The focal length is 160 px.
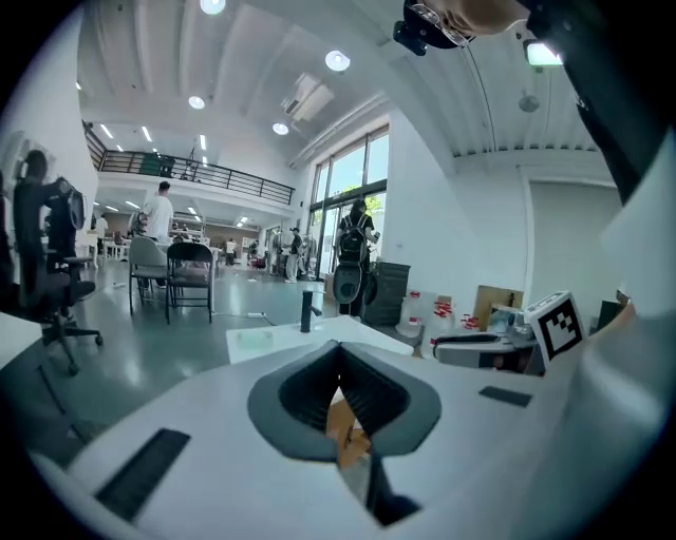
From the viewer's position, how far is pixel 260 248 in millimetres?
6506

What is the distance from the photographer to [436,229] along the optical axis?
217.8 centimetres

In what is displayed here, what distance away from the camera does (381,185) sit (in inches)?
129.91

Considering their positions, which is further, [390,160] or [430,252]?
[390,160]

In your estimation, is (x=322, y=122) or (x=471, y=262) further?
(x=322, y=122)

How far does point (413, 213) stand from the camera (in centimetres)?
247.0

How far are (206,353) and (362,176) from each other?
446.2 cm

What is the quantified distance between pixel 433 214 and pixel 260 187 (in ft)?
18.557

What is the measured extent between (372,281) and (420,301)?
2.097ft

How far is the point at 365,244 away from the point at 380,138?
3.612 metres

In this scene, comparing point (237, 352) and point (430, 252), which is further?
point (430, 252)

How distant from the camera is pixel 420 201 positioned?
2369 mm

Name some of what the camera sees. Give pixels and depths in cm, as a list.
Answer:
- sink (277, 338): 53.0 cm

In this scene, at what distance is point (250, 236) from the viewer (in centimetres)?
654.1

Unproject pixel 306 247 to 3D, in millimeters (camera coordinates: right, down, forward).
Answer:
(-925, -595, 4744)

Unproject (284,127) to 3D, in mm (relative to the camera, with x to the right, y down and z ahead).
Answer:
(-1646, -4382, 3889)

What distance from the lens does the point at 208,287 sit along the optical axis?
1381mm

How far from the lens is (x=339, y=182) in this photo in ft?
15.031
